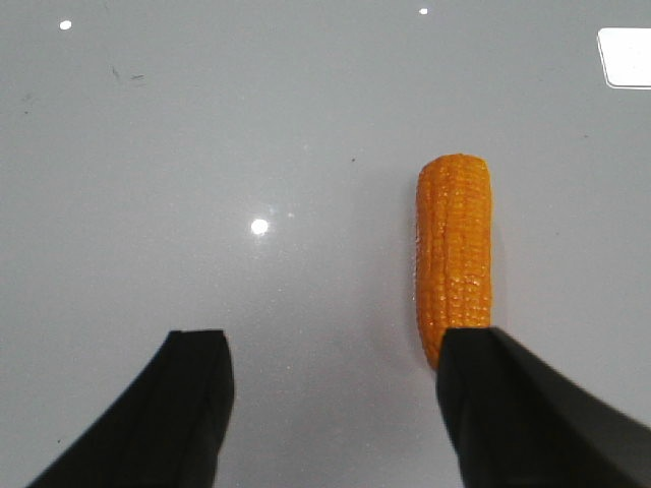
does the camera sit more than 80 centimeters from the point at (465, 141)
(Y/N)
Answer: N
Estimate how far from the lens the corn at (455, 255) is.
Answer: 27.2 centimeters
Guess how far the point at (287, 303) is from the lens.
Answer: 30.9 centimeters
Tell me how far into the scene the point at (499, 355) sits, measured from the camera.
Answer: 10.0 centimeters
